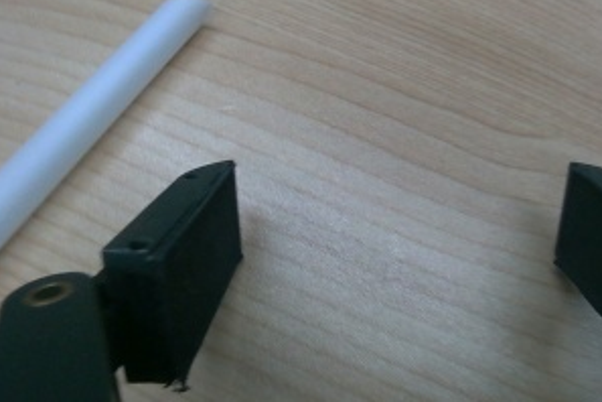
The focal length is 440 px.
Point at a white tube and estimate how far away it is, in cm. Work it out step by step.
Position in the image: (63, 137)
Edges: (36, 132), (73, 166)
Size in pixels = sqrt((73 - 36)^2 + (166 - 132)^2) = 50 px
Physical size: about 1.2 cm
Distance = focal length * physical size / size in pixels = 440 * 1.2 / 50 = 10.6 cm
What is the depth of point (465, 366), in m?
0.095
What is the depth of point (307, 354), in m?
0.096
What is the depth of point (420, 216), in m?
0.109
